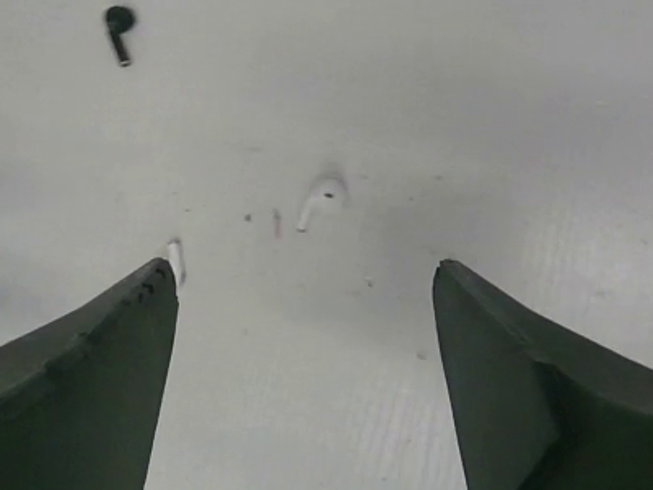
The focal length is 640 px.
<question>how far away is the spot at pixel [562, 381] from the spot at pixel [526, 48]
In inches, please. Just the number.</question>
<answer>9.8</answer>
<question>how far away is the spot at pixel [425, 52] from the camera in this shot
In inches, please. Just the number.</question>
<answer>12.0</answer>
<question>The spot at pixel [489, 456] — depth? In inches, please. Just the number.</question>
<answer>4.3</answer>
<question>Is the spot at pixel [526, 48] at less than 6 in from the camera?</question>
<answer>no</answer>
<question>What's the z-distance of the spot at pixel [484, 254] from the camera? In inches, please. Just the number.</question>
<answer>12.1</answer>
<question>Next, the distance between the spot at pixel [582, 147] and the spot at pixel [489, 456]. In inches, please. Just the number.</question>
<answer>8.7</answer>
